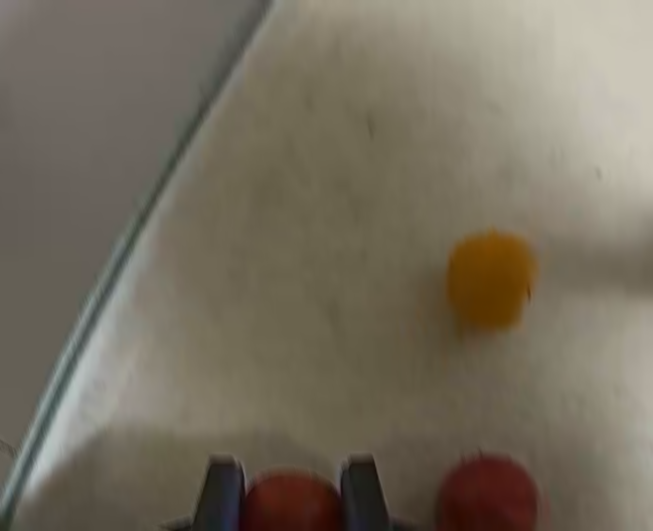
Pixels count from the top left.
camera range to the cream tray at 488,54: 0.180 m
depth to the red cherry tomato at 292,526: 0.104 m
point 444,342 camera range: 0.145 m
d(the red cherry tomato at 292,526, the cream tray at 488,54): 0.146 m
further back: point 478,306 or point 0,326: Point 0,326
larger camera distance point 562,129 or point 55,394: Point 562,129
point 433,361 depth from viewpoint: 0.143 m
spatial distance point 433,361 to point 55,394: 0.084 m
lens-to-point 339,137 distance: 0.165 m
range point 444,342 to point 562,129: 0.076 m
